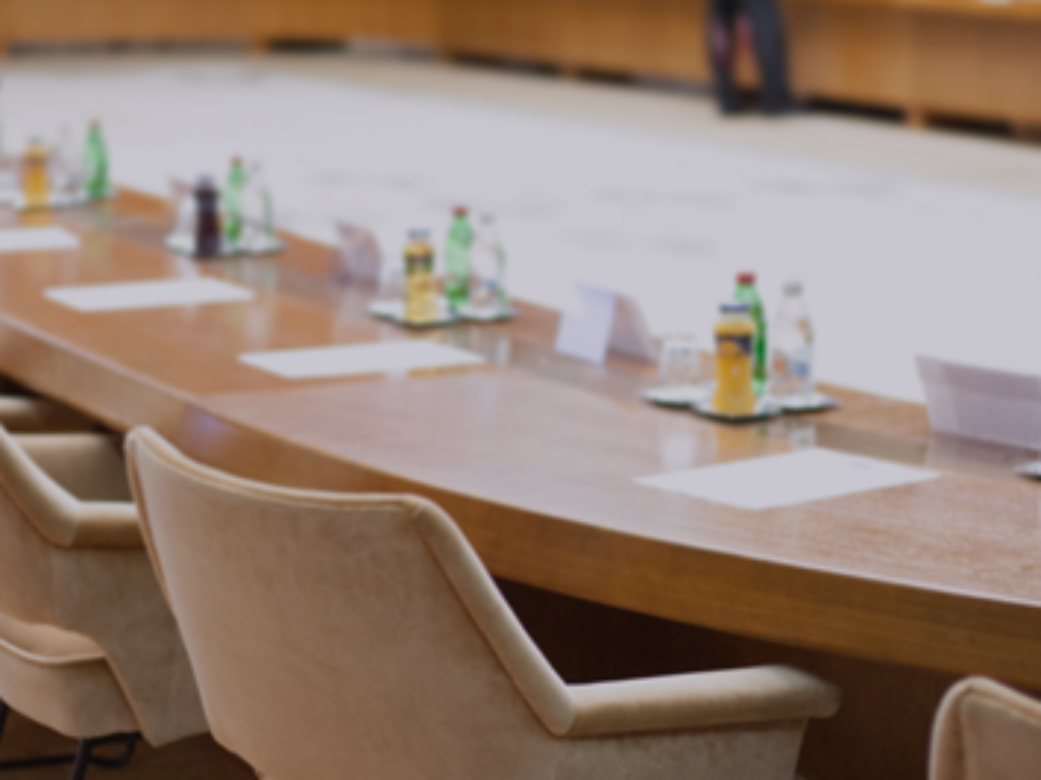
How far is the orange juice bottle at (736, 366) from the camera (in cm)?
299.0
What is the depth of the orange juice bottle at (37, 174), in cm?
502.7
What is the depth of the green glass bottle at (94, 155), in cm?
513.3
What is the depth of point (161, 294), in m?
3.879
